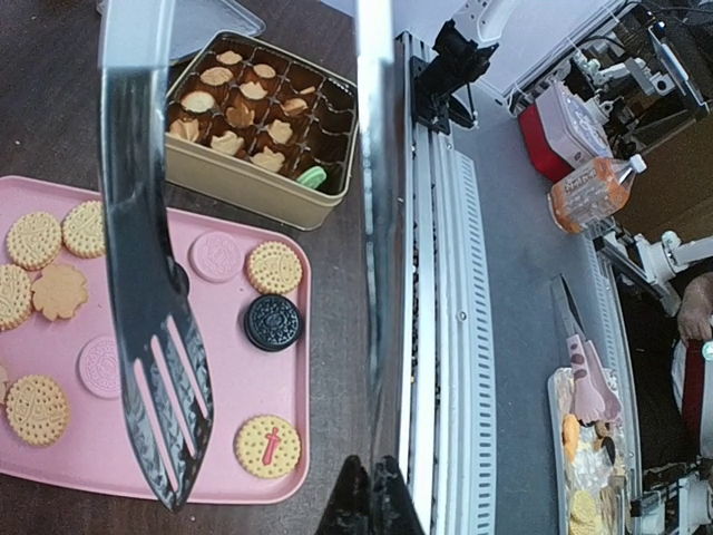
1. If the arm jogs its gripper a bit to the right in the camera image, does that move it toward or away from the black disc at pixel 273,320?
away from
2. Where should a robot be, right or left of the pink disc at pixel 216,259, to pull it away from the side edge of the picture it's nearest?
right
